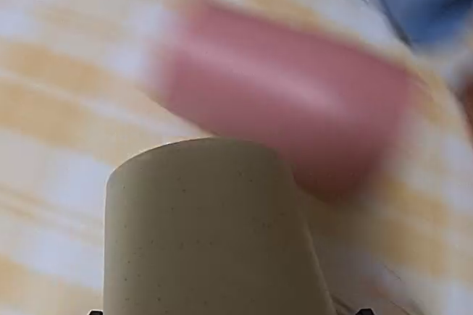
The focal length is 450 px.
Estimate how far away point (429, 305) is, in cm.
22.8
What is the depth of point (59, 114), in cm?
19.8
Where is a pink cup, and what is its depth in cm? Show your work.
Pixel: (310, 96)
Opposite edges: (161, 46), (394, 145)
Span in the image = √((394 − 161)² + (145 − 46)²) = 253 px
Real span ≈ 10.3 cm
Depth = focal length × real span ÷ span in the image = 450 × 10.3 ÷ 253 = 18.3 cm
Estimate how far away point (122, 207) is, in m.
0.11
